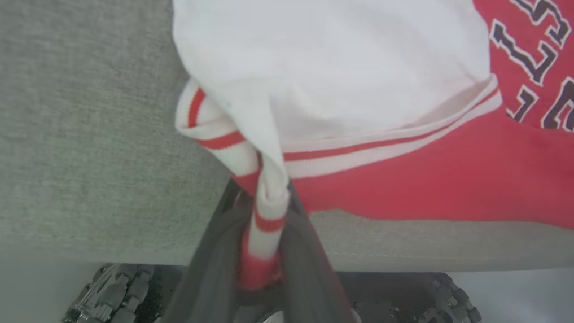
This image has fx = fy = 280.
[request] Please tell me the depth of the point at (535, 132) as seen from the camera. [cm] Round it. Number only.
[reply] 18
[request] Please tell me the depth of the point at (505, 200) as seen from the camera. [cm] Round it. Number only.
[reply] 18
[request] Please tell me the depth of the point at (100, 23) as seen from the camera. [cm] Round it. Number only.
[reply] 9
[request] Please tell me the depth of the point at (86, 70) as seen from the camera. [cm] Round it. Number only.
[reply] 9
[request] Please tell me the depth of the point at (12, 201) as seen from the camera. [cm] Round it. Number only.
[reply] 10
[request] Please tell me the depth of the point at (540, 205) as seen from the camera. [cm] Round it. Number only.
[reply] 19
